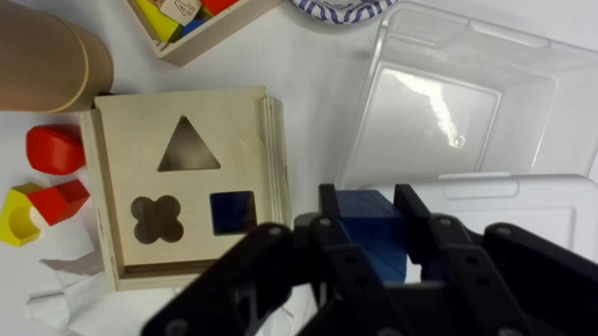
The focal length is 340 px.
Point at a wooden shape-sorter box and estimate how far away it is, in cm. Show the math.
Position in the image: (187, 100)
Opposite edges: (91, 196), (287, 180)
Size in the image = √((287 - 91)² + (196 - 180)²) = 197 px
Real size ≈ 14.5 cm
Depth = focal length · real size / size in the image = 340 · 14.5 / 197 = 25.0 cm
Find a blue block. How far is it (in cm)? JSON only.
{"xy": [373, 233], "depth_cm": 14.6}
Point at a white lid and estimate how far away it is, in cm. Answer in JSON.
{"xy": [523, 206], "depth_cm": 26.3}
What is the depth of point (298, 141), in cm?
39.1
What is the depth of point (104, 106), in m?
0.251
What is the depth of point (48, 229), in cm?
39.6
